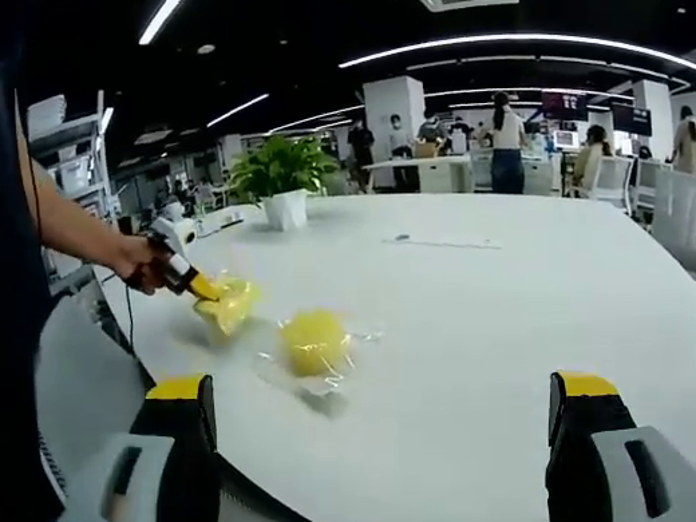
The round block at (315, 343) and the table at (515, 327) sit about 9.6 inches from each other.
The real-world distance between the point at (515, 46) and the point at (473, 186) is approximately 106.4 inches.
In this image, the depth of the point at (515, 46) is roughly 111.6 inches.
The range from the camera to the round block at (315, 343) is 11.6 inches.
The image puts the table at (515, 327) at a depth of 11.8 inches.
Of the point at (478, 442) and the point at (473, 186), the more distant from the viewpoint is the point at (473, 186).
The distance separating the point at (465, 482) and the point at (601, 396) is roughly 5.9 inches.
